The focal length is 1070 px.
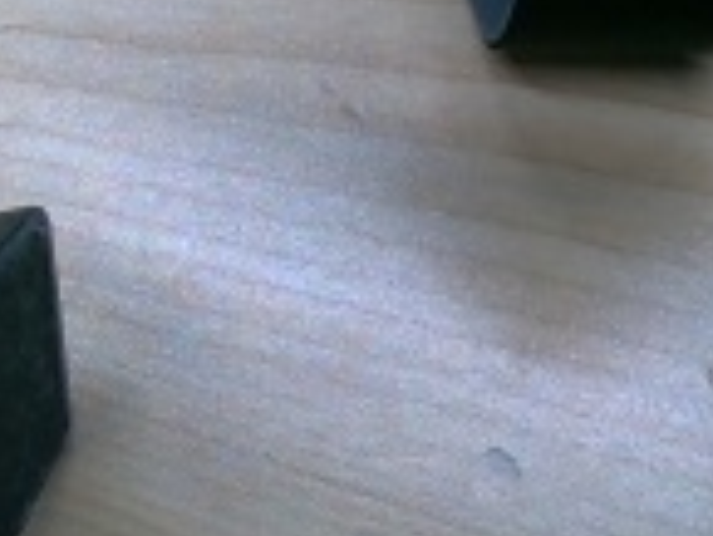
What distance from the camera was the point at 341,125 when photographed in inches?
4.68

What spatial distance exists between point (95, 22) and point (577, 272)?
0.207 ft

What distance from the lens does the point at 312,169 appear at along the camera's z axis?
0.117m

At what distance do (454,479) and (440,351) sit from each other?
1.3cm

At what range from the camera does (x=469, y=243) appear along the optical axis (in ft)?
0.368

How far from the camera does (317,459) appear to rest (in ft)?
0.337

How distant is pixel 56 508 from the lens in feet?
0.333

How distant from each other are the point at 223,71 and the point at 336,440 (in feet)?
0.149

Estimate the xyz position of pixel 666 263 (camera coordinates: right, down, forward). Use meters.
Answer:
(0.032, -0.001, 0.110)

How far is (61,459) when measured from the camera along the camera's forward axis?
4.09 inches

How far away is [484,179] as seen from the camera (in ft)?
0.378

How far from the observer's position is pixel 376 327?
108 millimetres

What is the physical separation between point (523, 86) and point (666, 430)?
0.042m

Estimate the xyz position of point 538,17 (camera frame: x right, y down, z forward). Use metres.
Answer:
(0.018, -0.025, 0.105)

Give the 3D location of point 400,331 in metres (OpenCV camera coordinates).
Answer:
(0.005, 0.006, 0.108)

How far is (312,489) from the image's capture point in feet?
0.333

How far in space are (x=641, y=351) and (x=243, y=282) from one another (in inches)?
1.61
